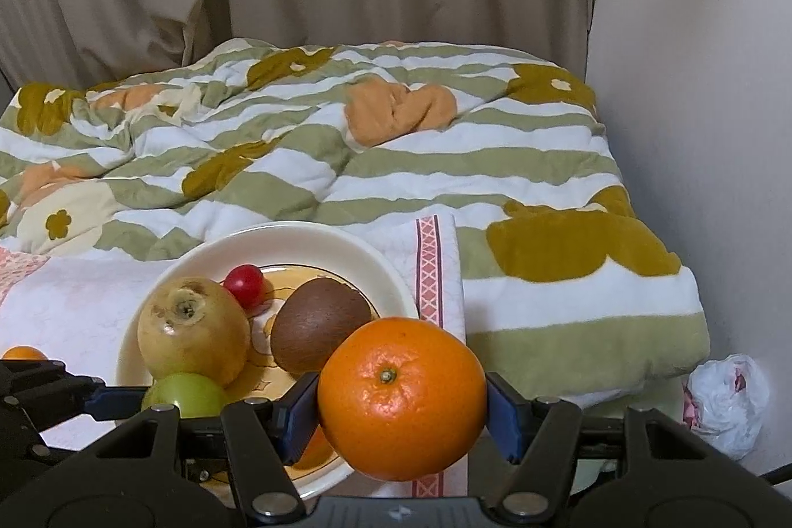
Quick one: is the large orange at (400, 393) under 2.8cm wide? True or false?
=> False
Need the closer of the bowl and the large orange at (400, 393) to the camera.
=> The large orange
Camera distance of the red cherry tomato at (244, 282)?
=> 27.6cm
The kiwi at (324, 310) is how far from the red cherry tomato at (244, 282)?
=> 7.5cm
